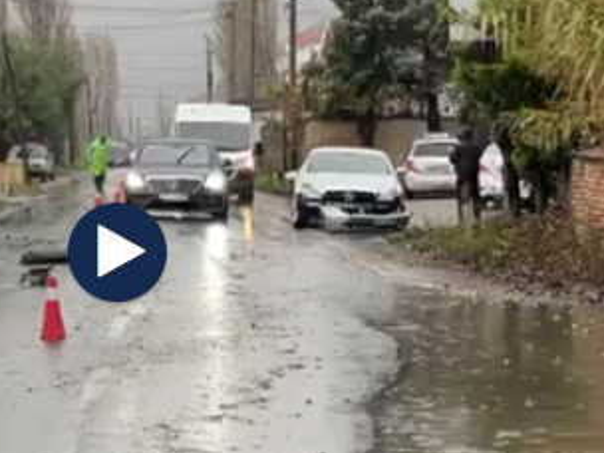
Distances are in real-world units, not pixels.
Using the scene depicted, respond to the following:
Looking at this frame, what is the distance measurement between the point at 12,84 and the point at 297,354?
63.5 meters

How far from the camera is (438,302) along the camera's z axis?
64.5 ft

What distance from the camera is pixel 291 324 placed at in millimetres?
17093

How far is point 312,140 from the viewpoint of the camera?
69033 millimetres

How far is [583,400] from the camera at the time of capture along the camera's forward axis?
1236 cm

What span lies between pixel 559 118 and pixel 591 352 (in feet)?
34.6

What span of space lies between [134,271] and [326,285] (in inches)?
223

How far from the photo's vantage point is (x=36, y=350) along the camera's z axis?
593 inches

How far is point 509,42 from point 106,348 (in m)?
12.2

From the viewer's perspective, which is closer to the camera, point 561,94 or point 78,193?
point 561,94

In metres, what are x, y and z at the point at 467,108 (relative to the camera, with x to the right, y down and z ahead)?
(3.13, -2.24, 38.02)

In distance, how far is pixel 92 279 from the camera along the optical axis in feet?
52.2

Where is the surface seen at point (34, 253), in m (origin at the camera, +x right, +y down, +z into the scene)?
(-3.64, 0.36, 26.80)

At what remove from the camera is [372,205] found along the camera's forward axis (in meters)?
34.6

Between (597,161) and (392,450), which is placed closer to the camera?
(392,450)

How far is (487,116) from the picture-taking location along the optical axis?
29500mm

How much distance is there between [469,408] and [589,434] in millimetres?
1182

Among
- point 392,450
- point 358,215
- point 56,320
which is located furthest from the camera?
point 358,215

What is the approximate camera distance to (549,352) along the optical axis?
1512cm

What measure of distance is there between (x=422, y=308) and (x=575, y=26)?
4849 millimetres

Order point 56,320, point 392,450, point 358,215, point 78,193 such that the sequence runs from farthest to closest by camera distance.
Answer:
point 78,193
point 358,215
point 56,320
point 392,450

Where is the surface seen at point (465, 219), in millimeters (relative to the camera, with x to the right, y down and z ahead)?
(2863, -120, 35138)

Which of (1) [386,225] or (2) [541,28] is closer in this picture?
(2) [541,28]
